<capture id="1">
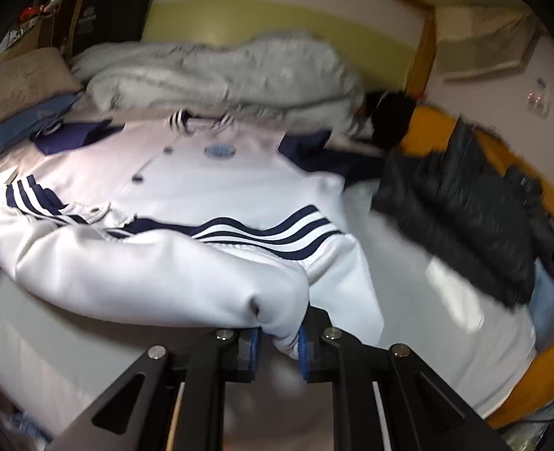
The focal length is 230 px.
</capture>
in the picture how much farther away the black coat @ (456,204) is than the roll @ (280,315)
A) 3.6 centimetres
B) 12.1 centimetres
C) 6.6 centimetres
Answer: B
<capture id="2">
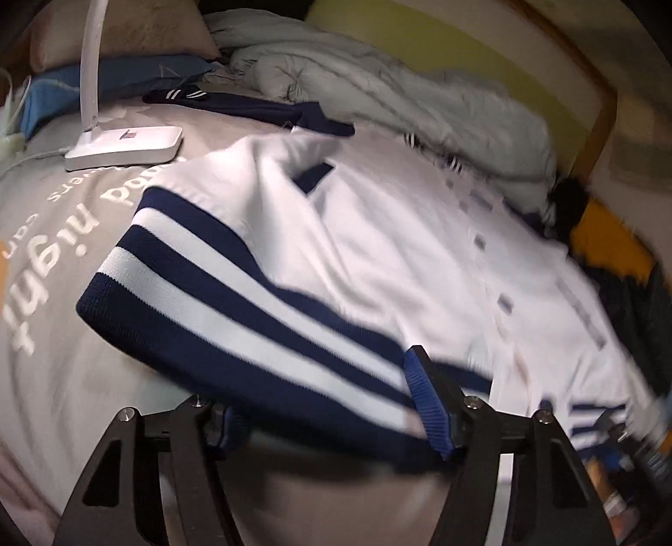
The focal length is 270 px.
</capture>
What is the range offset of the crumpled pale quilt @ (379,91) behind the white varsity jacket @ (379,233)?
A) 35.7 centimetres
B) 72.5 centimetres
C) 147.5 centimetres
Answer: A
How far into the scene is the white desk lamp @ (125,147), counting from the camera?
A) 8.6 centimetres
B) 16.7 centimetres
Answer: B
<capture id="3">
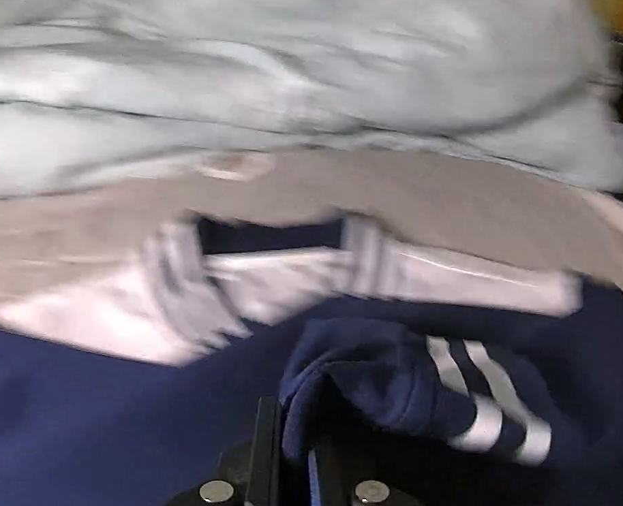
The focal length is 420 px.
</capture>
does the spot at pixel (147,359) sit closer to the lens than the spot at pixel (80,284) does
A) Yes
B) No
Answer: A
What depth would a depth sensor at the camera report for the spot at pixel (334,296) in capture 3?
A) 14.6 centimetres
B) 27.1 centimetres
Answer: B
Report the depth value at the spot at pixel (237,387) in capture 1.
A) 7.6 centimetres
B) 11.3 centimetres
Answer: B
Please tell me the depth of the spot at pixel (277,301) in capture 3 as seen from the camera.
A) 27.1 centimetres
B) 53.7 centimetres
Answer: A
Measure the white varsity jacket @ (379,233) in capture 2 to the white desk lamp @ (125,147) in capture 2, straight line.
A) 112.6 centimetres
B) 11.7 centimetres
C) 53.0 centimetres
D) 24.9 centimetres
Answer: D
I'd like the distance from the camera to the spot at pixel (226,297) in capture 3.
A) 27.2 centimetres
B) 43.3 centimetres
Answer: A
